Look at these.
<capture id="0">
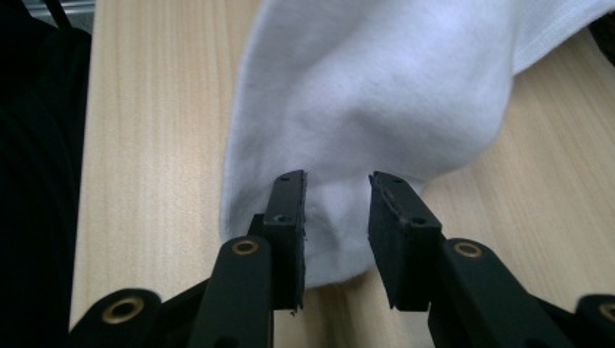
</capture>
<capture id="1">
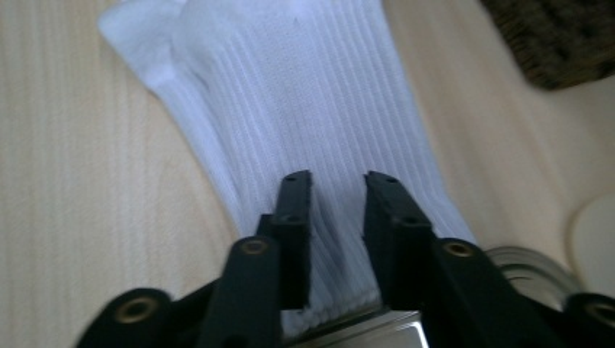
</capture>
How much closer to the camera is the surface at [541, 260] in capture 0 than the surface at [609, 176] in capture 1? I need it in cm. 2.9 centimeters
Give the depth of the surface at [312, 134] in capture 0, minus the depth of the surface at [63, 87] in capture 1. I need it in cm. -2.6 centimeters
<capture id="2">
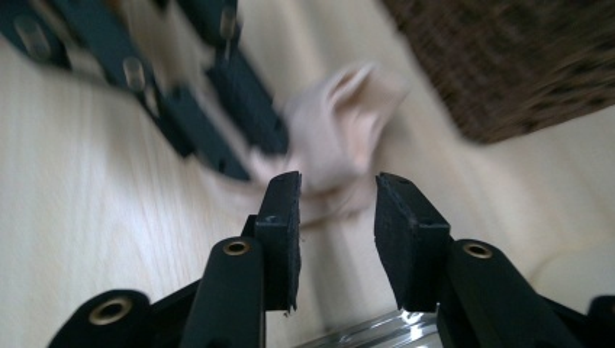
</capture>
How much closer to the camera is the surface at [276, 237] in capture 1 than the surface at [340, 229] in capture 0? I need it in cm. 2.7 centimeters
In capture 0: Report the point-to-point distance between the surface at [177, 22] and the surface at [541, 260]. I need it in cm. Approximately 17.9 centimeters
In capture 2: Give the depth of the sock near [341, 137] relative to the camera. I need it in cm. Approximately 9.9 centimeters
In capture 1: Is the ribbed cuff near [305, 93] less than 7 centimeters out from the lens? No
